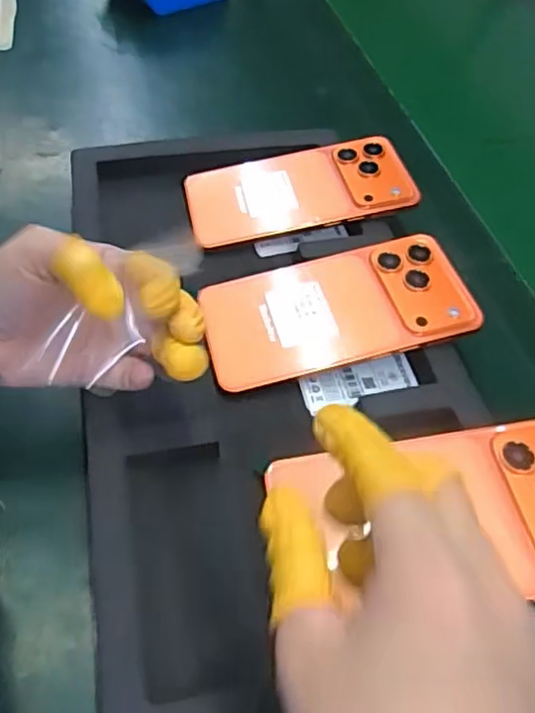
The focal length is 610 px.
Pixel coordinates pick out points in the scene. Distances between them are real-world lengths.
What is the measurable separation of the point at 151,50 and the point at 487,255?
15.59 inches

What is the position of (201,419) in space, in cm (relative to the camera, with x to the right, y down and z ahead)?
(-4.0, 2.7, 35.8)

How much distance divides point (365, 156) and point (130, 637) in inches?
13.64

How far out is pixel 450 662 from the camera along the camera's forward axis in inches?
6.85

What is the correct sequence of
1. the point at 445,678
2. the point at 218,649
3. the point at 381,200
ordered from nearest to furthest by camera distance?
1. the point at 445,678
2. the point at 218,649
3. the point at 381,200

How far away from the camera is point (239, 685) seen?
296 mm

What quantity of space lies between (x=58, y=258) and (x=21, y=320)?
0.037 meters

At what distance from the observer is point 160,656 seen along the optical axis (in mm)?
303

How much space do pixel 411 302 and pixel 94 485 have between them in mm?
215

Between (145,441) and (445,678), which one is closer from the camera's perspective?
(445,678)

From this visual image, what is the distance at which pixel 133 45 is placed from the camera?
0.592 meters

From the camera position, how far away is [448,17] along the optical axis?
1.423 meters

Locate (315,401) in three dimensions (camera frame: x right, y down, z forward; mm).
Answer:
(24, 18, 392)

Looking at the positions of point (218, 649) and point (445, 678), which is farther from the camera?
point (218, 649)

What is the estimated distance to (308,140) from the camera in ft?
1.585

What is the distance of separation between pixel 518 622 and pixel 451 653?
0.92 inches

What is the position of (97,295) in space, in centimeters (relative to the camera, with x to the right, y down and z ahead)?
(-7.5, -3.0, 26.0)

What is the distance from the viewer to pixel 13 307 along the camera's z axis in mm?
265

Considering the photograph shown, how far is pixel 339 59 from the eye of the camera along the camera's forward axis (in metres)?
0.600

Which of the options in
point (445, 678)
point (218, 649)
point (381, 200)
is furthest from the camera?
point (381, 200)

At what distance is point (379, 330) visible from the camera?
1.283 feet

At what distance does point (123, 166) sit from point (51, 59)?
0.740 feet
